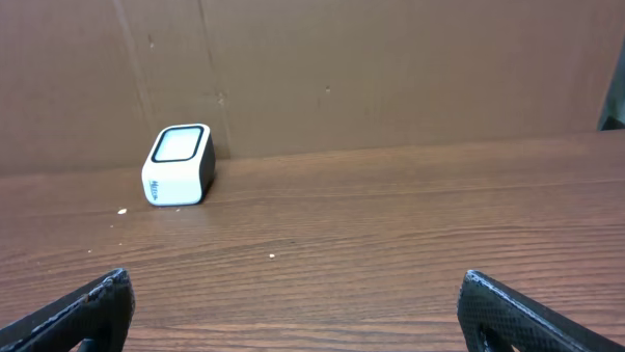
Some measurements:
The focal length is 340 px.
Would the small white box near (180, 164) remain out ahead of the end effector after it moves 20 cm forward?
yes
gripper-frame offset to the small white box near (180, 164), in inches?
It's 7 in left, 5 in down and 15 in forward.
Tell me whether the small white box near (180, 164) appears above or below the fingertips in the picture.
The small white box near (180, 164) appears above the fingertips in the picture.
